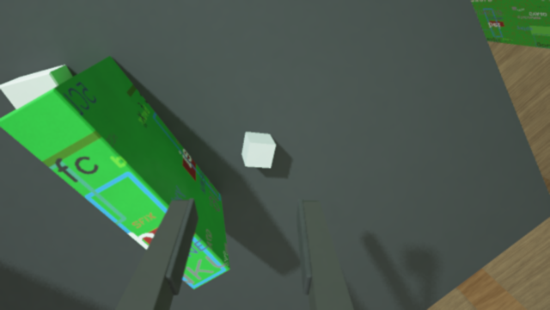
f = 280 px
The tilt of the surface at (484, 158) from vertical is 90°.
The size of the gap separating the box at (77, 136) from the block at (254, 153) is 3.5 centimetres.
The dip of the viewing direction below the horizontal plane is 59°.
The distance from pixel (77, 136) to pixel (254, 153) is 11.4 centimetres.
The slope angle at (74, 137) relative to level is 0°.
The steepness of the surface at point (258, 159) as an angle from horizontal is 0°.
